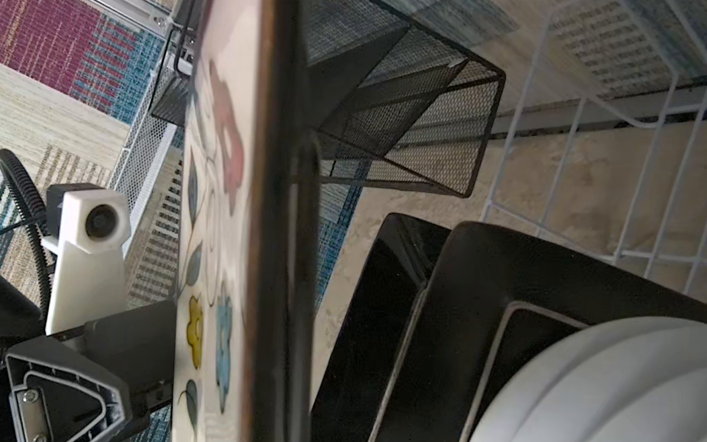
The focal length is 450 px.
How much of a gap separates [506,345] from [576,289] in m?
0.05

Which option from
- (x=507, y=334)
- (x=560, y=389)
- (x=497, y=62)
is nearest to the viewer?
(x=560, y=389)

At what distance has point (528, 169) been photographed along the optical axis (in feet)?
1.74

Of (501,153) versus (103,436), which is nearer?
(103,436)

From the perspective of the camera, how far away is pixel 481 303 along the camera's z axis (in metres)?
0.25

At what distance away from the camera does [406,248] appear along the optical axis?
0.30 m

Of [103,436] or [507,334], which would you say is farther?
[507,334]

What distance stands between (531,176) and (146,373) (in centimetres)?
42.7

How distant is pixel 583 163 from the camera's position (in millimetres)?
479

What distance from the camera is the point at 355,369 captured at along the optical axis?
11.63 inches

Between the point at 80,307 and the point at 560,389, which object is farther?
the point at 80,307

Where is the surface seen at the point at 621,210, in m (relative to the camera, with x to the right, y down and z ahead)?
(0.220, -0.008, 0.432)

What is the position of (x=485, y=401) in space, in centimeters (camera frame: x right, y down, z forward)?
(6.4, 8.5, 24.2)

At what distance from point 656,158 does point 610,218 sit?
0.06m

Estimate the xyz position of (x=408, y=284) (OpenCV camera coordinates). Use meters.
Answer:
(0.032, 0.038, 0.298)

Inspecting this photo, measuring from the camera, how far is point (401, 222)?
1.014 feet

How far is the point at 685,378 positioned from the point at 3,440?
0.39 meters

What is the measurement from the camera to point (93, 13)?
65.0 cm

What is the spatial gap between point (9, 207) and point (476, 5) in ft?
2.20

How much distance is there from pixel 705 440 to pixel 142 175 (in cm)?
68.3

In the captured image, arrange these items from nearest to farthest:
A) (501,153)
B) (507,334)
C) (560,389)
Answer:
(560,389) < (507,334) < (501,153)

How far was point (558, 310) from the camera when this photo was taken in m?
0.25

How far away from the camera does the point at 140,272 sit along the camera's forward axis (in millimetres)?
711
